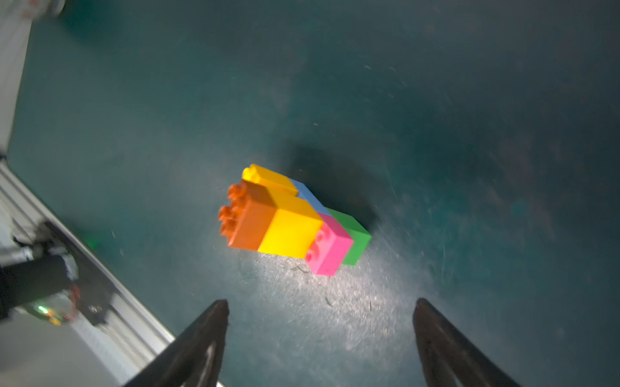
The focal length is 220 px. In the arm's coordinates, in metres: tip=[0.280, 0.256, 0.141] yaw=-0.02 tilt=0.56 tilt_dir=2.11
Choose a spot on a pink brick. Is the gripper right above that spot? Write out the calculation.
Pink brick: at (330, 248)
Spot straight below the gripper: (344, 263)
Gap right in the image ~ -0.007 m
Gap up in the image ~ 0.013 m
Image right, in the arm's axes = (cos(yaw), sin(yaw)) = (cos(-0.02), sin(-0.02)) = (1.000, -0.020)
Image up, in the arm's axes = (-sin(yaw), cos(yaw)) = (0.020, 1.000)
Move = gap right * image right + gap up * image up = -0.007 * (1.000, -0.020) + 0.013 * (0.020, 1.000) = (-0.007, 0.013) m
New position = tip + move = (0.280, 0.256) + (-0.007, 0.013) = (0.273, 0.269) m
Distance to move = sqrt((-0.007)**2 + 0.013**2) = 0.015 m
Lined up (within 0.02 m)? 0.015 < 0.02, so yes
